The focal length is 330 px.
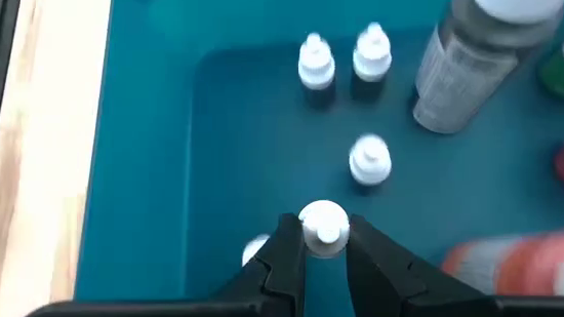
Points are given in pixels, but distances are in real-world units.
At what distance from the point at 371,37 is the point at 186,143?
113 millimetres

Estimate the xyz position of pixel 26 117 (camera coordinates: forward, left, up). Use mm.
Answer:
(223, 168, 27)

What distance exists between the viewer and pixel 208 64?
0.21 m

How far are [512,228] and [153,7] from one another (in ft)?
0.67

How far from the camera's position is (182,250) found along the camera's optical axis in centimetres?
17.6

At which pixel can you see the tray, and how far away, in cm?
[147, 168], 15.6 cm

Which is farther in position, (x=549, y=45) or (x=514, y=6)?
(x=549, y=45)

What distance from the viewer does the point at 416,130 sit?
0.579ft

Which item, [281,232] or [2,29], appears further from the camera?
[2,29]

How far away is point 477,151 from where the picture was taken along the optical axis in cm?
16.8

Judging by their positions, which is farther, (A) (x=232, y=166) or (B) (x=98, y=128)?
(A) (x=232, y=166)

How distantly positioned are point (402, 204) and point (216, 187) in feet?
0.33

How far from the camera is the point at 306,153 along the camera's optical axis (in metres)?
0.18

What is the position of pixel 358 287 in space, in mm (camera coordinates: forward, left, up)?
(84, -20, -33)

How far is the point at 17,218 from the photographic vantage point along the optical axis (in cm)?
20.2

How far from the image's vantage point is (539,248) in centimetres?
9.0

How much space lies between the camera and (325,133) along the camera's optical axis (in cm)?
18.5

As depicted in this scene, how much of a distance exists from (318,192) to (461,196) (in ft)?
0.24
